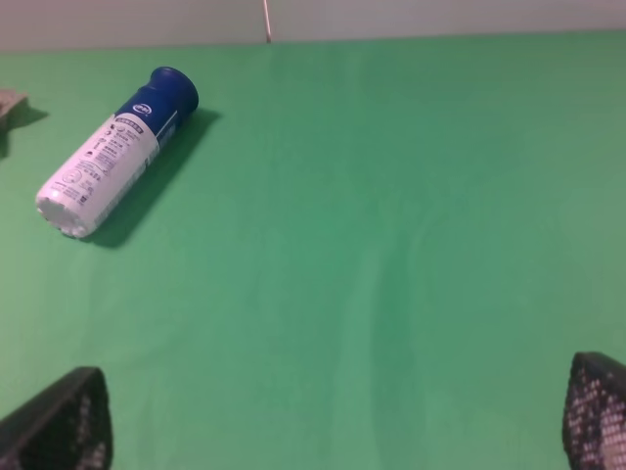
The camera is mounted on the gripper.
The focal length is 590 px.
find the forward offset of the bottle from the fingertips along the gripper's axis
Answer:
32.7 centimeters
gripper has to go left to reach the bottle?
Answer:
yes
